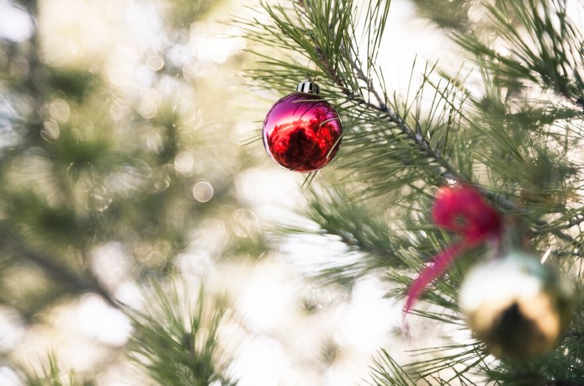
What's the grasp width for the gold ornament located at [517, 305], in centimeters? about 6.1 centimeters
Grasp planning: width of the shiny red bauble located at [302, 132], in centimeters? about 6.0 centimeters
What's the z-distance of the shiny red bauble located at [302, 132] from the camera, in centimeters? about 57.7 centimeters
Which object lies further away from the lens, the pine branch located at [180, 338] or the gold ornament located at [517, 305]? the pine branch
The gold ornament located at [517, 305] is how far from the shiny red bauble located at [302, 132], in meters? about 0.222 meters
